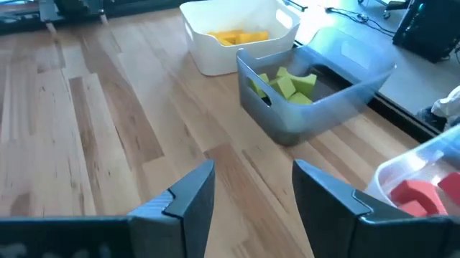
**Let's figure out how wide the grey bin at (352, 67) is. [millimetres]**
219 millimetres

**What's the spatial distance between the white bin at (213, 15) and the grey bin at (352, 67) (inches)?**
11.1 inches

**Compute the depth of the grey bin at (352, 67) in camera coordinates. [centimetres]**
37.9 centimetres

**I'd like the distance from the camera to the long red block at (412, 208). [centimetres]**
22.6 centimetres

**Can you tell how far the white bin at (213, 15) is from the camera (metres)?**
0.464 metres

